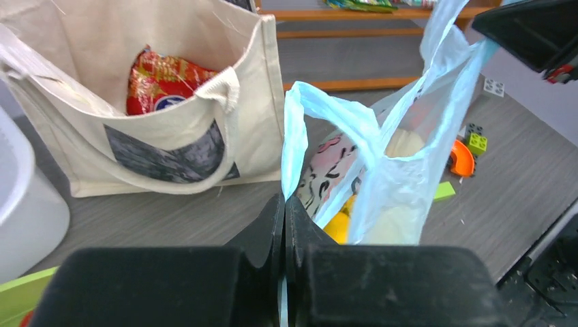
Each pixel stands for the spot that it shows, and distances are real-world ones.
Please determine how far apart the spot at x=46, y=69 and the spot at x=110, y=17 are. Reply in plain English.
Roughly 0.234 m.
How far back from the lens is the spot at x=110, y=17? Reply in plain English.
0.426 m, roughly.
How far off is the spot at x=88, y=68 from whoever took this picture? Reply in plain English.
Close to 0.434 m.
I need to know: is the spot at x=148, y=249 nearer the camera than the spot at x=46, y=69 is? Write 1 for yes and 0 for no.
1
